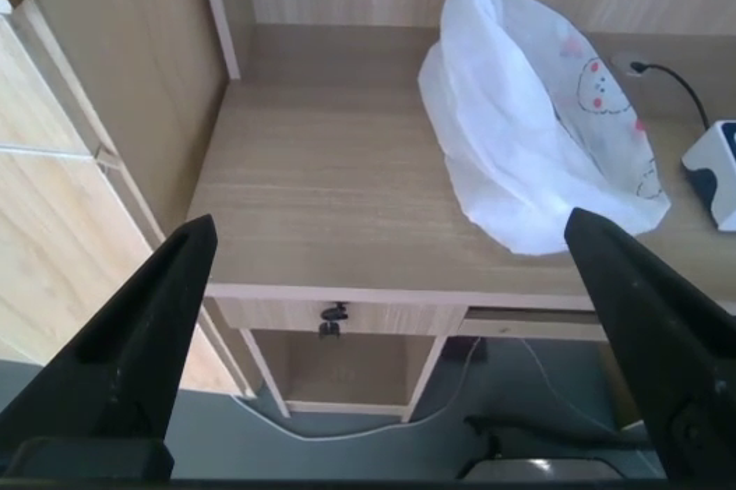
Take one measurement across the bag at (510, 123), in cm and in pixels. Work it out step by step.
True size ≈ 22.5 cm
Edges: (442, 148), (619, 85)
Apparent size = √((619 − 442)² + (148 − 85)²) = 188 px
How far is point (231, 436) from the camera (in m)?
1.06
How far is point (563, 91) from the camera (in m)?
0.59
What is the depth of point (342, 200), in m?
0.52
